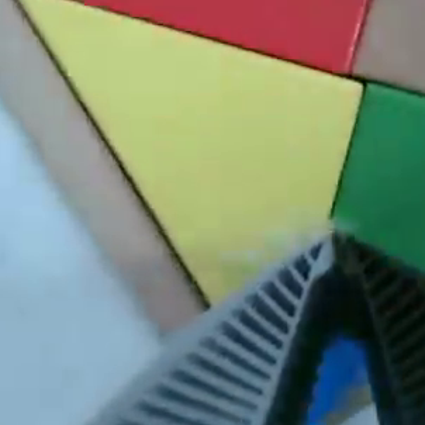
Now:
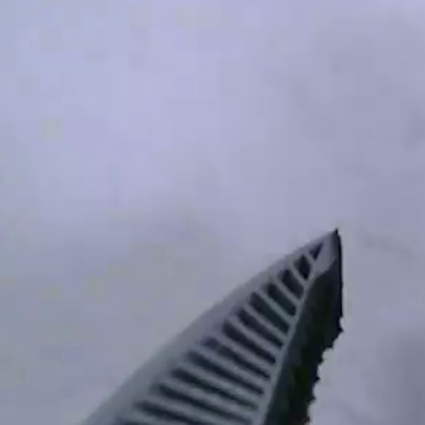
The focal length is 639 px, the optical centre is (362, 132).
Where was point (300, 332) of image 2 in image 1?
on the gripper
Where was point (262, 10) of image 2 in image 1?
out of view
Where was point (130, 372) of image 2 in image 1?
out of view
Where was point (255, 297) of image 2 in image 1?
on the gripper
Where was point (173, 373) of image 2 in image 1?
on the gripper
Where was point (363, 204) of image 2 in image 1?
out of view
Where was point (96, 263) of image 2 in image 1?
out of view
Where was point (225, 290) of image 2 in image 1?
out of view
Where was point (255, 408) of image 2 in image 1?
on the gripper
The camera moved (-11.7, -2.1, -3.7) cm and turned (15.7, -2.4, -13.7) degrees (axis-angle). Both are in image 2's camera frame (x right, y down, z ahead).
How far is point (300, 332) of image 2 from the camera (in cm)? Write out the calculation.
Match in image 1: it moves with the camera, so can't triangulate
Estimated depth: about 10.3 cm
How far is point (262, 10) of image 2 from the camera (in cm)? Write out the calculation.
Match in image 1: out of view, so can't triangulate
Estimated depth: about 16.6 cm
